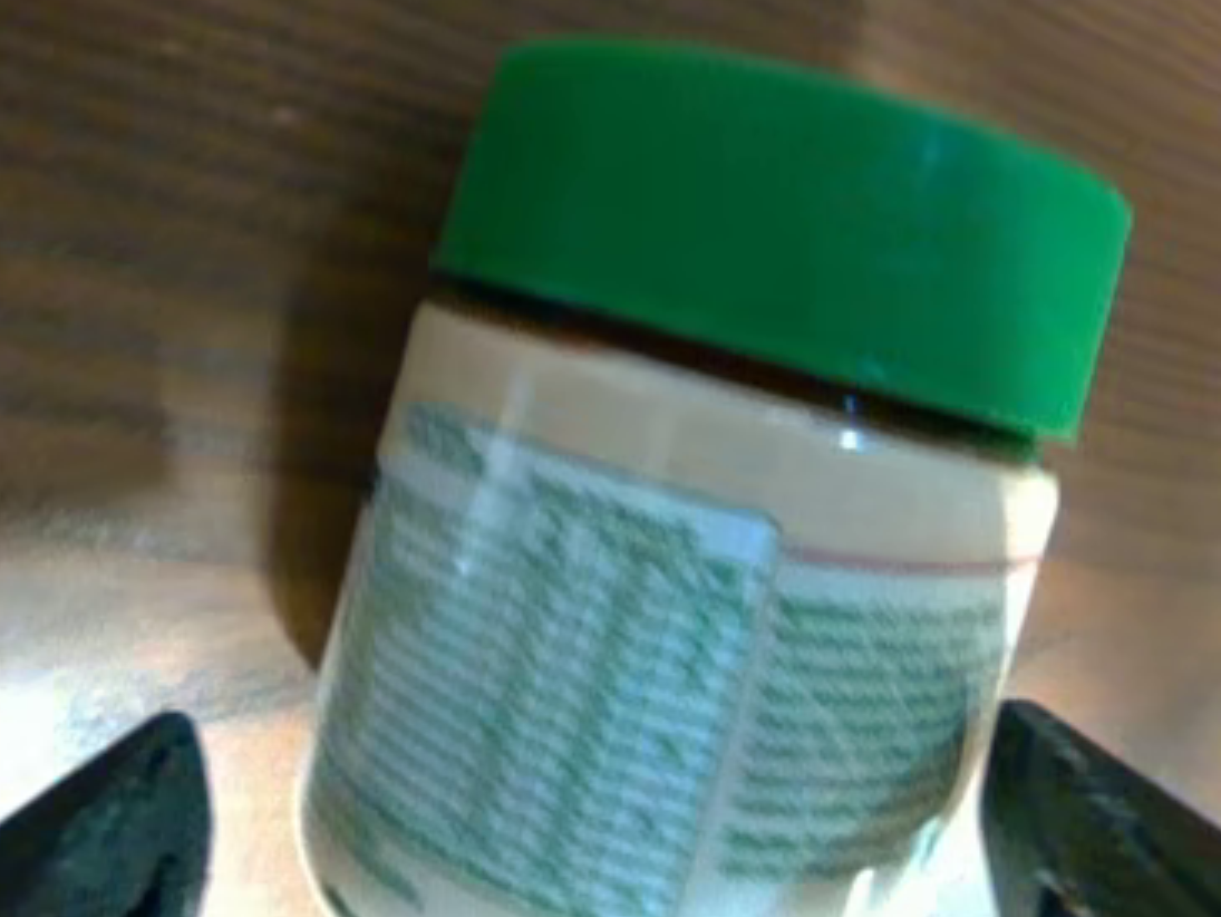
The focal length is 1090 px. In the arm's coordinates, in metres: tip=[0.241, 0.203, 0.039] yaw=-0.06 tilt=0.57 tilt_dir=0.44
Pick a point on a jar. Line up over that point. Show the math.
Jar: pixel (747, 363)
Spot straight below the gripper: (576, 808)
Gap right in the picture ~ 0.010 m
Gap up in the picture ~ 0.040 m
Picture right, in the arm's axes = (cos(yaw), sin(yaw)) = (cos(-0.06), sin(-0.06)) = (0.998, -0.060)
Picture up, in the arm's axes = (-sin(yaw), cos(yaw)) = (0.060, 0.998)
Move = gap right * picture right + gap up * picture up = 0.010 * (0.998, -0.060) + 0.040 * (0.060, 0.998) = (0.012, 0.039) m
Target = tip + move = (0.241, 0.203) + (0.012, 0.039) = (0.253, 0.242) m
Distance to move = sqrt(0.012**2 + 0.039**2) = 0.041 m
Lined up to begin with (within 0.02 m)? 0.041 >= 0.02, so no
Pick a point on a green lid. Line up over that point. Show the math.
Green lid: pixel (710, 195)
Spot straight below the gripper: (576, 808)
Gap right in the picture ~ 0.007 m
Gap up in the picture ~ 0.053 m
Picture right, in the arm's axes = (cos(yaw), sin(yaw)) = (cos(-0.06), sin(-0.06)) = (0.998, -0.060)
Picture up, in the arm's axes = (-sin(yaw), cos(yaw)) = (0.060, 0.998)
Move = gap right * picture right + gap up * picture up = 0.007 * (0.998, -0.060) + 0.053 * (0.060, 0.998) = (0.010, 0.052) m
Target = tip + move = (0.241, 0.203) + (0.010, 0.052) = (0.251, 0.255) m
Distance to move = sqrt(0.010**2 + 0.052**2) = 0.053 m
Lined up to begin with (within 0.02 m)? 0.053 >= 0.02, so no
